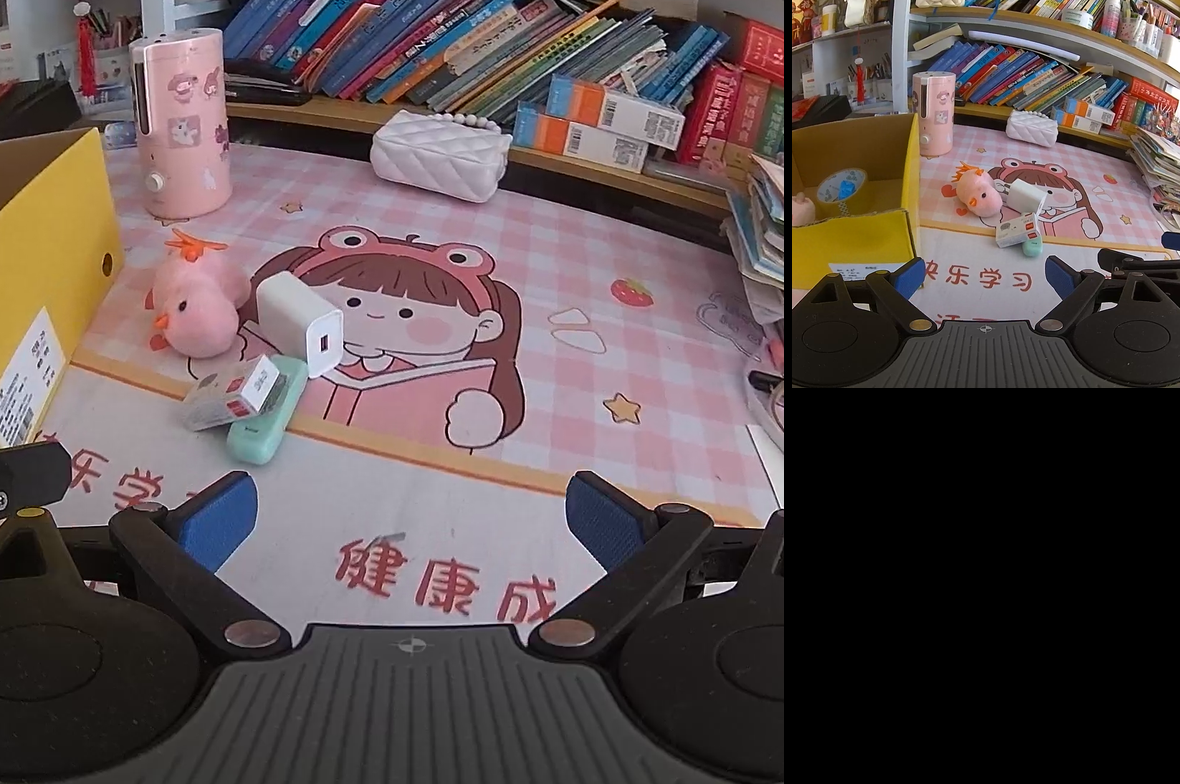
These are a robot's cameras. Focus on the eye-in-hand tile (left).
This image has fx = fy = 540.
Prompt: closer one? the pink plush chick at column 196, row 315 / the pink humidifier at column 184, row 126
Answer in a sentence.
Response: Of the pink plush chick at column 196, row 315 and the pink humidifier at column 184, row 126, the camera is closer to the pink plush chick.

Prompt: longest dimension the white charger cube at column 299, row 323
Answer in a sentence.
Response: The actual length of the white charger cube at column 299, row 323 is close to 6.7 cm.

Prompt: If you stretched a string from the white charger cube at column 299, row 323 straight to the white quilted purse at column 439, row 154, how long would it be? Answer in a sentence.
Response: Measured in 3D, the distance from the white charger cube at column 299, row 323 to the white quilted purse at column 439, row 154 is 25.8 cm.

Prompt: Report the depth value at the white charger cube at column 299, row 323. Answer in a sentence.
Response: The estimated depth of the white charger cube at column 299, row 323 from the camera is 29.0 cm.

